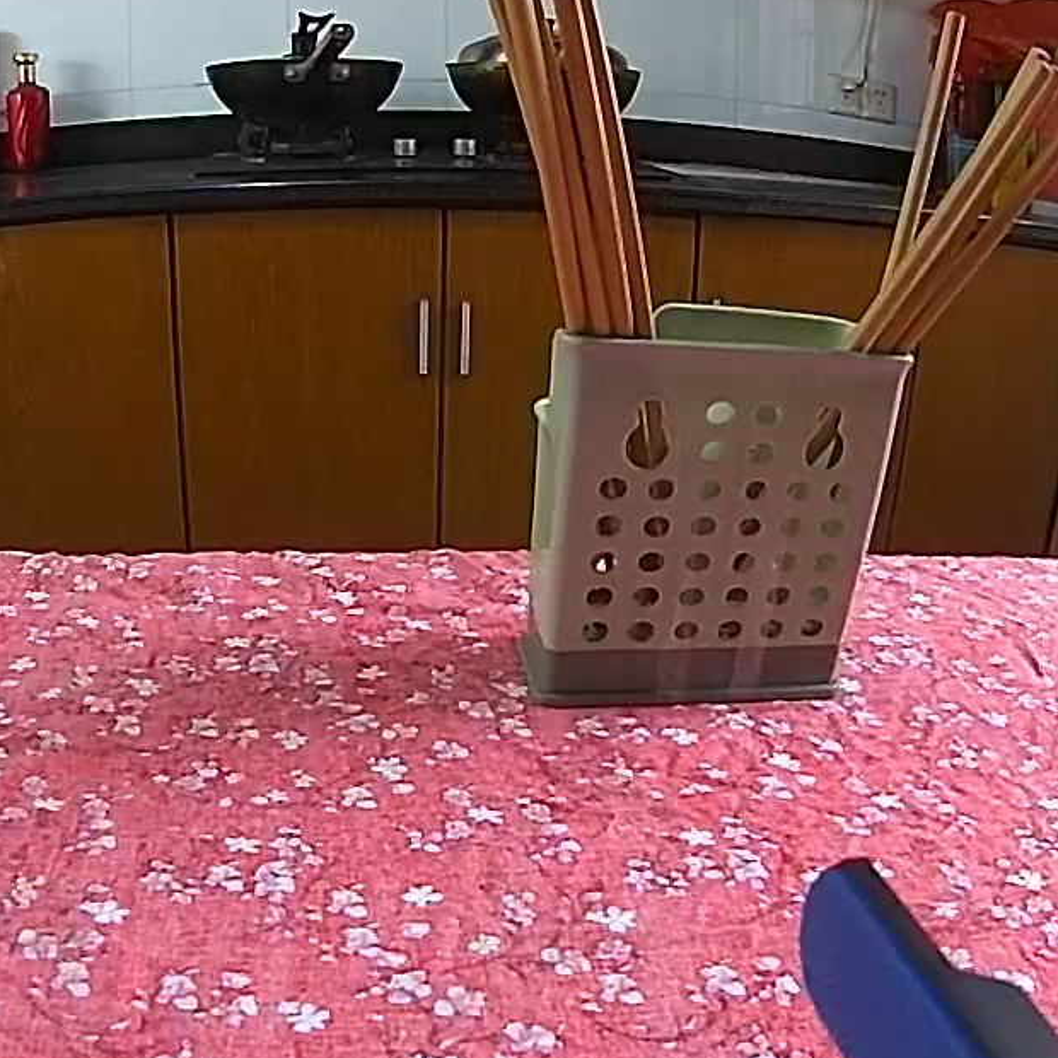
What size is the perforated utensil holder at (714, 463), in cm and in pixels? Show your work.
Real size: about 15.6 cm
Edges: (702, 700), (728, 307)
Apparent size = sqrt((728 - 702)^2 + (700 - 307)^2) = 394 px
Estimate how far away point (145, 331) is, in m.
1.43
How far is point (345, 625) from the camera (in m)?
0.46
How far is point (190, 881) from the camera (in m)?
0.30
